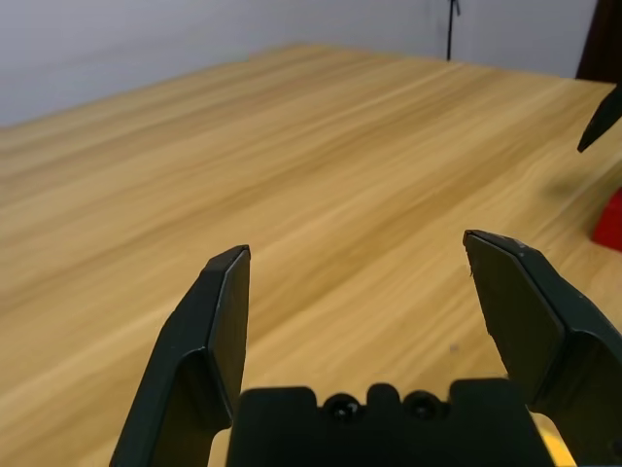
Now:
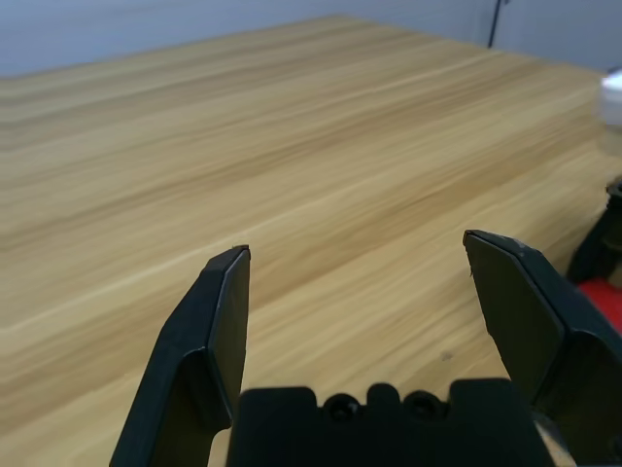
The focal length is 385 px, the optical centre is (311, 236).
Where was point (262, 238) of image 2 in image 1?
[267, 263]
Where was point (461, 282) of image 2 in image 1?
[457, 282]
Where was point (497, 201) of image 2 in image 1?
[479, 204]
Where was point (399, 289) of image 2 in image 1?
[402, 295]
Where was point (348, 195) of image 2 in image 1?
[341, 213]
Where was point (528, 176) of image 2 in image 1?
[504, 177]
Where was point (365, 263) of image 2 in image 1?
[367, 275]
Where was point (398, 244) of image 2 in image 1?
[395, 254]
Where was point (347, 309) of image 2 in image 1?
[356, 320]
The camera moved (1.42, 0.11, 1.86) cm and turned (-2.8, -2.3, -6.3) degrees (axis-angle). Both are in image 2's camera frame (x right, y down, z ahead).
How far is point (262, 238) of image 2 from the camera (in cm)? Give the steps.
Same point in image 1: (267, 263)
Lens distortion: small
With the camera's turn undone = (267, 263) rotated by (2.8, 2.3, 6.3) degrees = (281, 240)
Shift in x = 281 - 262 = 19 px
Pixels from centre = 281 - 311 = -30 px
Depth = (focal length * move right - pixels from centre * move ahead) / shift = (385 * 1.42 - (-30) * 1.86) / 19 = (546.7 - (-55.8)) / 19 = 602.5 / 19 = 31.7 cm
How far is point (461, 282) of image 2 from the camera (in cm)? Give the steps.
Same point in image 1: (457, 282)
Lens distortion: small
With the camera's turn undone = (457, 282) rotated by (2.8, 2.3, 6.3) degrees = (469, 280)
Shift in x = 469 - 461 = 8 px, too small to triangulate
Depth by eye: about 29.3 cm
